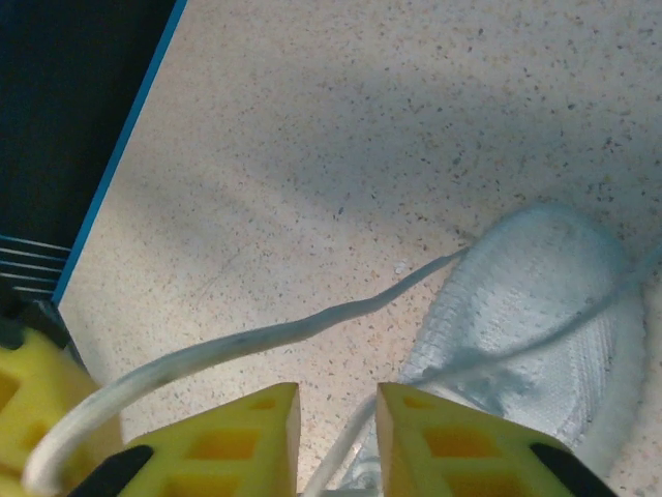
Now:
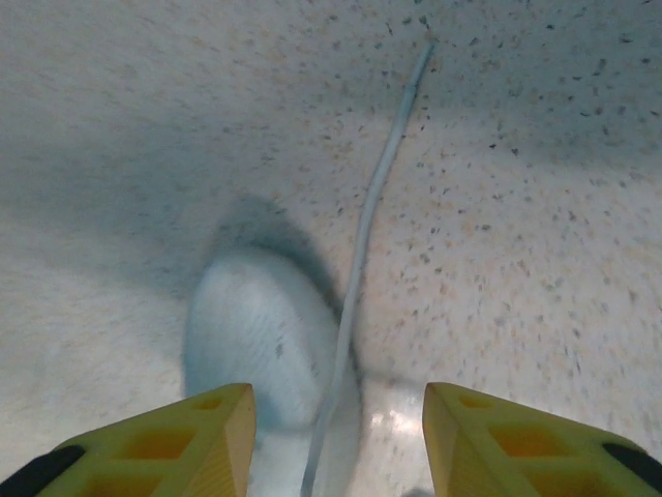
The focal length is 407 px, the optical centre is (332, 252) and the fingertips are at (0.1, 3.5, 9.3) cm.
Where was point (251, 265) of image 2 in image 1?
[582, 226]
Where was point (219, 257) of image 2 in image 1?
[539, 207]
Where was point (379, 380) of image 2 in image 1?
out of view
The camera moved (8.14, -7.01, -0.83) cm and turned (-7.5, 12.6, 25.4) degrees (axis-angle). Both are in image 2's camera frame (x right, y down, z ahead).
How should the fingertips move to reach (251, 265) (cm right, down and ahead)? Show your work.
Match in image 1: (582, 226)
Lens distortion: small
Corrected for the turn = (582, 226) rotated by (7.5, -12.6, -25.4) degrees = (437, 98)
Disparity in x = 437 - 251 = 186 px
Pixels from centre = 437 - 332 = 105 px
Depth = (focal length × move right - pixels from centre × move ahead) / disparity = (407 × 8.14 - 105 × (-0.83)) / 186 = (3312.98 - (-87.15)) / 186 = 3400.13 / 186 = 18.3 cm
Right of the camera = (x - centre x) × depth / focal length = (251 - 332) × 18.3 / 407 = -3.6 cm
Down from the camera = (y - centre y) × depth / focal length = (265 - 252) × 18.3 / 407 = 0.6 cm
Offset = (right, down, depth) - fingertips = (-3.6, 0.6, 18.3) - (0.1, 3.5, 9.3) = (-3.7, -2.9, 9.0) cm
Would closing now pinch that exact spot? no
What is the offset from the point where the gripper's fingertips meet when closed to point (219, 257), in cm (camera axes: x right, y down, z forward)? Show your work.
Match in image 1: (539, 207)
Lens distortion: small
Corrected for the turn = (539, 207) rotated by (7.5, -12.6, -25.4) degrees = (396, 96)
Disparity in x = 396 - 219 = 177 px
Pixels from centre = 396 - 332 = 64 px
Depth = (focal length × move right - pixels from centre × move ahead) / disparity = (407 × 8.14 - 64 × (-0.83)) / 177 = (3312.98 - (-53.12)) / 177 = 3366.1 / 177 = 19.0 cm
Right of the camera = (x - centre x) × depth / focal length = (219 - 332) × 19.0 / 407 = -5.3 cm
Down from the camera = (y - centre y) × depth / focal length = (257 - 252) × 19.0 / 407 = 0.2 cm
Offset = (right, down, depth) - fingertips = (-5.3, 0.2, 19.0) - (0.1, 3.5, 9.3) = (-5.4, -3.3, 9.7) cm
Would closing now pinch that exact spot? no
